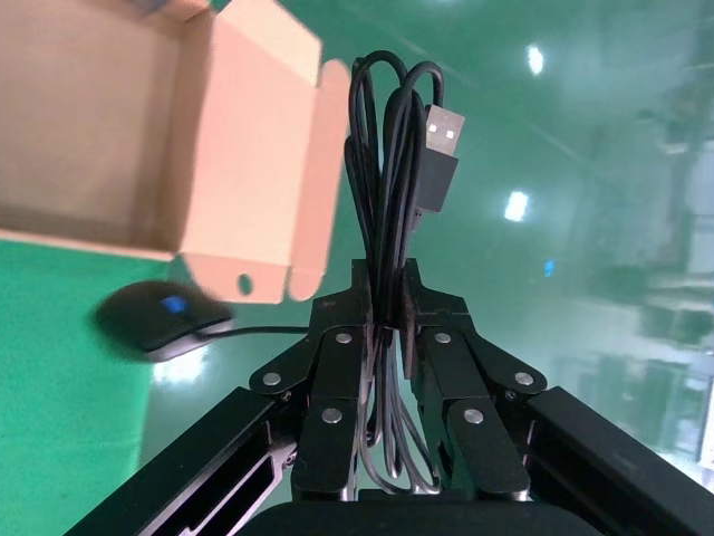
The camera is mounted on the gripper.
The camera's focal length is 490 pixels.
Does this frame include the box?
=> yes
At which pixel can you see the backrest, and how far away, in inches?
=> I can't tell, because I don't see any backrest.
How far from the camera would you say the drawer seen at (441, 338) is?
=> This photo doesn't show any drawer.
